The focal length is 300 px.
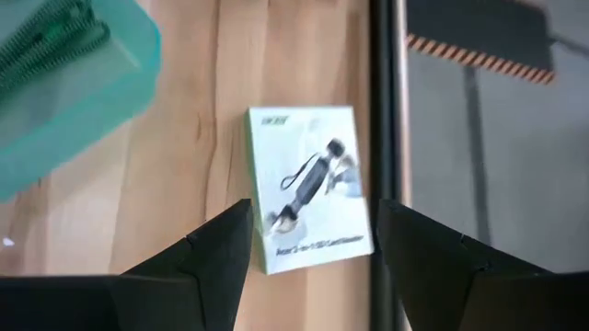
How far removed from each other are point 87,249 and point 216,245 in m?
0.161

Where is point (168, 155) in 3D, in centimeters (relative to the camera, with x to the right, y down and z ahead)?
(-8.6, -0.5, 20.7)

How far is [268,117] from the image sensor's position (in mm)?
219

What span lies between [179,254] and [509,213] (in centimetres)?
177.8

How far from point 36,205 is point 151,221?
0.215ft

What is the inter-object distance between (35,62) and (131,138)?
7.2 cm

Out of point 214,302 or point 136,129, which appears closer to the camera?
point 214,302

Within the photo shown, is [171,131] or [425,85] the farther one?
[425,85]

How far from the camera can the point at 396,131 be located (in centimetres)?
24.9

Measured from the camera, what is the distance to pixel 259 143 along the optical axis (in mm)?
213

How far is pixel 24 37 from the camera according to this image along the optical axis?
0.185 meters

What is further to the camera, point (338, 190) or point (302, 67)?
point (302, 67)

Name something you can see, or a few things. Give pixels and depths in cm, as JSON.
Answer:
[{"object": "flat white packet", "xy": [308, 188], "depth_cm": 21.9}]

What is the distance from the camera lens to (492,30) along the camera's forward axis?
1601mm

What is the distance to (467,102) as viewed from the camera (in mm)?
1502

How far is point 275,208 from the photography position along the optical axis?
0.686 feet

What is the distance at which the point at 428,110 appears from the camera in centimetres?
141.5

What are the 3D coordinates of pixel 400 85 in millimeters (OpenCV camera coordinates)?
(94, -68, 261)
